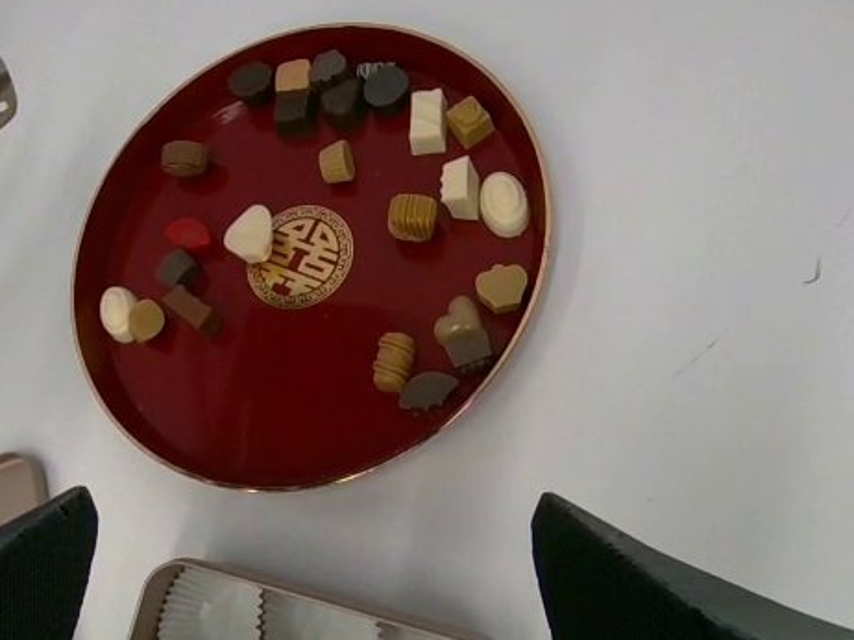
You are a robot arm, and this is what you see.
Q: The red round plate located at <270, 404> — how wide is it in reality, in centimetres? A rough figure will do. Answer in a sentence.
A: Edge to edge, the red round plate located at <270, 404> spans 30 centimetres.
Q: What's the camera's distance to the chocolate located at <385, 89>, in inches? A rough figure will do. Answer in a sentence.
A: The distance between the lens and the chocolate located at <385, 89> is 18 inches.
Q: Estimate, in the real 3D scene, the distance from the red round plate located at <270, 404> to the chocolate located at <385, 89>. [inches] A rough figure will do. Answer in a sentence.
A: Taking depth into account, the red round plate located at <270, 404> and the chocolate located at <385, 89> are 8 inches apart.
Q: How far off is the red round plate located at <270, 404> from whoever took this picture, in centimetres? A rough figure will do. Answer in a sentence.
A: The distance between the lens and the red round plate located at <270, 404> is 42 centimetres.
